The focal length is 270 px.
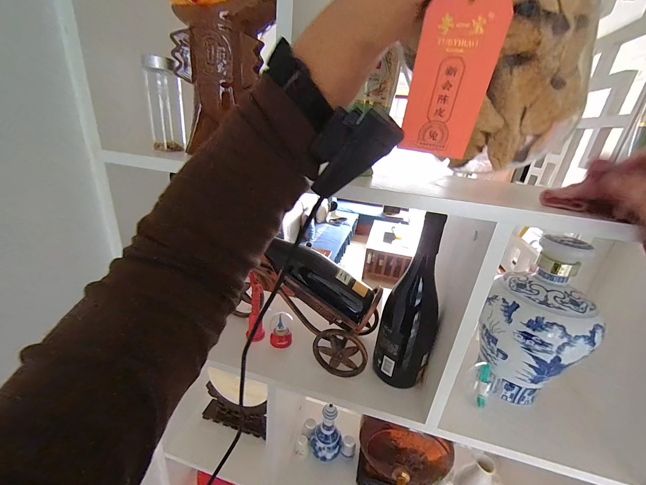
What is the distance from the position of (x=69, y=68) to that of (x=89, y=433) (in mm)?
421

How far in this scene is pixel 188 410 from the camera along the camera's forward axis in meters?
0.667

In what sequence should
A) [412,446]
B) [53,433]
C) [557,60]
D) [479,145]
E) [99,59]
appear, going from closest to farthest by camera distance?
[53,433] < [557,60] < [479,145] < [99,59] < [412,446]

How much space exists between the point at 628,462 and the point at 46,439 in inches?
24.50

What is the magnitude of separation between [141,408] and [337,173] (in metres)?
0.196

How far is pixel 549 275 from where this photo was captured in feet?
1.294

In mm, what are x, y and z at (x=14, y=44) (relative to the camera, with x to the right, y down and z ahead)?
(-269, -172, 239)

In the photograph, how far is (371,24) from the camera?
0.157 m

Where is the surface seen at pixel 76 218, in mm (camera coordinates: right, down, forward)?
(-329, -33, 366)

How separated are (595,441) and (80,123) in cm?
86.4

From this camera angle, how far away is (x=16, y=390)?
13.1cm

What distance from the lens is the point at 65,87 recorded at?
33.4cm

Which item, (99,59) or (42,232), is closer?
(42,232)

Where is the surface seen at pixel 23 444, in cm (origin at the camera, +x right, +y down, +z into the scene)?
(-14.0, 9.5, 12.8)

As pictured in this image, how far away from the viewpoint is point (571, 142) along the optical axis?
58.5 centimetres

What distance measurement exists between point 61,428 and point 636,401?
61.7 cm

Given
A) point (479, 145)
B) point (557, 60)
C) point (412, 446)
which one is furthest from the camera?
point (412, 446)

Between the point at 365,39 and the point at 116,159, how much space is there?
378 millimetres

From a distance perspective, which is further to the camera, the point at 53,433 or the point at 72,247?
the point at 72,247

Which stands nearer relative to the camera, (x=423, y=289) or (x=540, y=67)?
(x=540, y=67)

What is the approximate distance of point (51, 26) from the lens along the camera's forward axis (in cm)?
31.4

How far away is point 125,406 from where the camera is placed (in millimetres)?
164

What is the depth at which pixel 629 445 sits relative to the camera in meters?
0.368
